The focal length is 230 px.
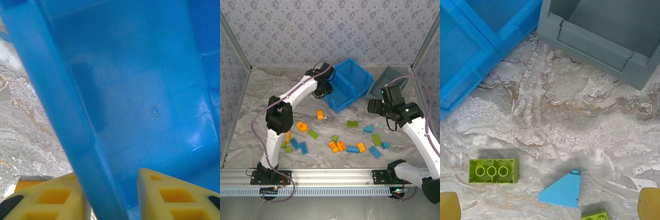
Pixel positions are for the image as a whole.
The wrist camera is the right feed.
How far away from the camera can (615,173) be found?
0.293 metres

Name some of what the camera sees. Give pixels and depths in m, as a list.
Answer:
- grey bin (621, 15): 0.335 m

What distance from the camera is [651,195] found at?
0.083 metres

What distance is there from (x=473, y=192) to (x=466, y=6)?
0.797ft

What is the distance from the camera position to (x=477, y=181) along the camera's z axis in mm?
299

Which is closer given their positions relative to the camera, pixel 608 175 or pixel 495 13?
pixel 608 175

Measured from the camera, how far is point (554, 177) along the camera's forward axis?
304mm

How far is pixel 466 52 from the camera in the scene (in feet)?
1.177

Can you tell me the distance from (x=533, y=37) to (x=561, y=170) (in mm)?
201

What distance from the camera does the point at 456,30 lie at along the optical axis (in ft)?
1.217

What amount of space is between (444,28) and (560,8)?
20.3 centimetres

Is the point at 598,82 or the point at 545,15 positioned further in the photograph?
the point at 598,82

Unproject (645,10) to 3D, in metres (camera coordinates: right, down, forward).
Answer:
(0.138, -0.143, 0.331)

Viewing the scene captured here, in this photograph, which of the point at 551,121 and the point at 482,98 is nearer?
the point at 551,121

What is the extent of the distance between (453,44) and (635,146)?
1.040ft

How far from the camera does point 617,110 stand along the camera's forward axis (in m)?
0.309

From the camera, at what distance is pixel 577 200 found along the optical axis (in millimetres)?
264

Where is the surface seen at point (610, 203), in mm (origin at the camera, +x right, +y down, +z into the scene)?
(77, 120, 287)
